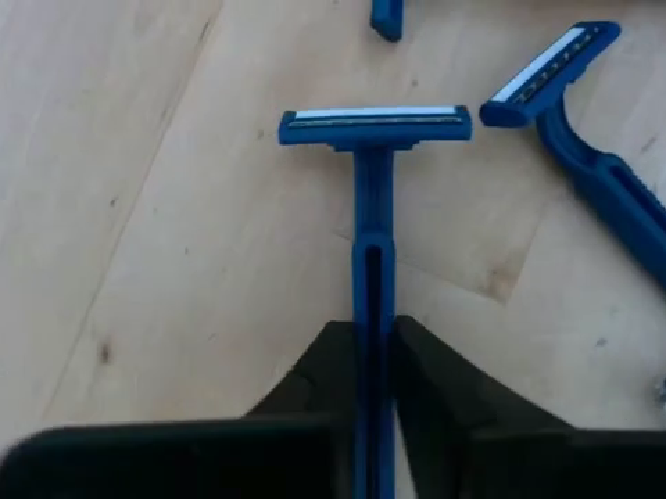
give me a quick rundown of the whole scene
Blue disposable razors are lying on a light wooden surface, one upright in the centre and another angled at the right. Part of another blue object is cut off at the top edge. The dark, blurry gripper comes in from the bottom, over the lower part of the central razor.
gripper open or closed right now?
The gripper looks closed or nearly closed, with its dark fingers meeting around the handle at the bottom centre.
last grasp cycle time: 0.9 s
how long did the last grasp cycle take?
0.9 s
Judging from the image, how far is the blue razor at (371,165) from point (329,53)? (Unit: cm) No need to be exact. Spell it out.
Two centimetres
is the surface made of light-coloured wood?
Yes, it's a pale wood surface with visible grain and knots.
